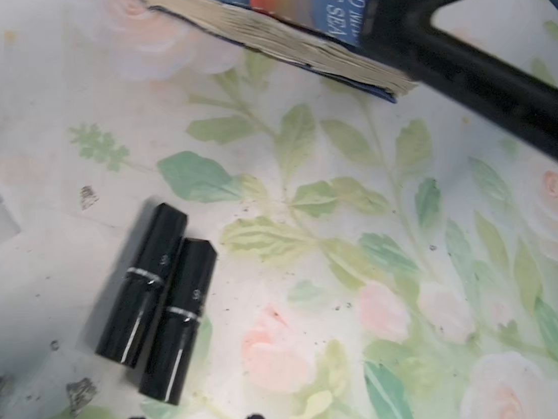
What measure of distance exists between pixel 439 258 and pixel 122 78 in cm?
24.2

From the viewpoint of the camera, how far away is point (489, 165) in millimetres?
329

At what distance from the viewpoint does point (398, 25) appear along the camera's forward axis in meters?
0.10

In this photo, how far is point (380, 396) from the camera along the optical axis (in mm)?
212

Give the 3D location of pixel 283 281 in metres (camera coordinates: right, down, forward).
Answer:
(0.000, 0.040, 0.205)

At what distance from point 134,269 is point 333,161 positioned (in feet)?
0.51

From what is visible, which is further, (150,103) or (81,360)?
(150,103)

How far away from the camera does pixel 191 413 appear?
0.16 m

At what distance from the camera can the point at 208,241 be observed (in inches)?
6.76

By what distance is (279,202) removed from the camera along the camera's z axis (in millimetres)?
221

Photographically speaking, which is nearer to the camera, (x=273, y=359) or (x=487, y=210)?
(x=273, y=359)

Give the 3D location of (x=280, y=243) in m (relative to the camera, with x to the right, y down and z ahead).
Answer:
(-0.001, 0.020, 0.212)

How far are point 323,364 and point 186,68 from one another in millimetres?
191

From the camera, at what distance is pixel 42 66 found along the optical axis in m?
0.17

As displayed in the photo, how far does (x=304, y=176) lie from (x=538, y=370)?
20.4cm

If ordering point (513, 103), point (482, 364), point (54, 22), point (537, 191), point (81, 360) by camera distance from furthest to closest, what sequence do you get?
point (537, 191) > point (482, 364) > point (54, 22) > point (81, 360) > point (513, 103)

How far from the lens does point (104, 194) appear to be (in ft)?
0.55

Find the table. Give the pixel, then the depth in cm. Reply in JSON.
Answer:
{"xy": [36, 114], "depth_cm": 16.4}
